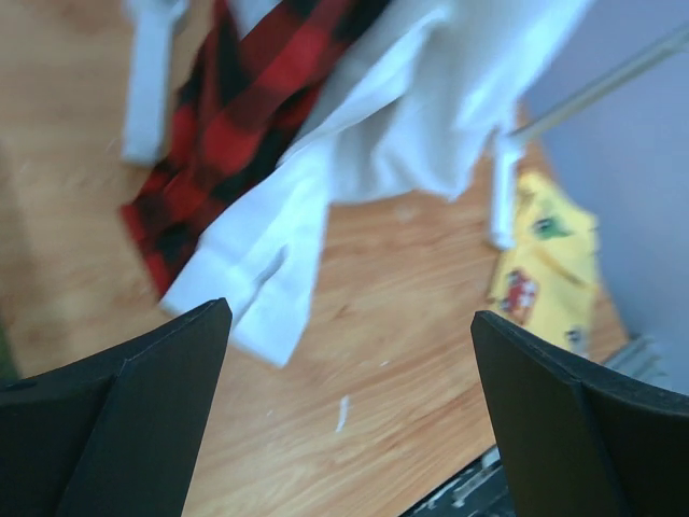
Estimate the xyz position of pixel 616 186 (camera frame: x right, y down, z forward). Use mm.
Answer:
(454, -129, 712)

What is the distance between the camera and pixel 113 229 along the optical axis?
35.4 cm

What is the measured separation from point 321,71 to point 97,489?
252mm

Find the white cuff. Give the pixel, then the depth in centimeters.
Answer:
[253, 291], 38.2 centimeters

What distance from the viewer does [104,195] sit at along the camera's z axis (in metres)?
0.359

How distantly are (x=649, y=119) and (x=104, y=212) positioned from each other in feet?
2.509

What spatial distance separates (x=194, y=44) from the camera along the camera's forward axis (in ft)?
1.477

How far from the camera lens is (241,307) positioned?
1.226ft

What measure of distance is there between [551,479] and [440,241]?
18.48 inches

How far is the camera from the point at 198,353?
0.121 metres

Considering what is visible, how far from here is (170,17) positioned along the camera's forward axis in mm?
416

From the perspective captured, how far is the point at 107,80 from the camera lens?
1.279 feet

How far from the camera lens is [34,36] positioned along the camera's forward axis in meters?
0.370

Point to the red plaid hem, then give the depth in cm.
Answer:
(178,205), 35.1 cm

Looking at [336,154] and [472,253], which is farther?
[472,253]

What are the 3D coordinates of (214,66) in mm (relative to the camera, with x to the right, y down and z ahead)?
(-79, -113, 241)

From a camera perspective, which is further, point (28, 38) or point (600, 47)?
point (600, 47)

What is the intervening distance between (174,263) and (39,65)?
21.3 cm

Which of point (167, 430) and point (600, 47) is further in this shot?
point (600, 47)
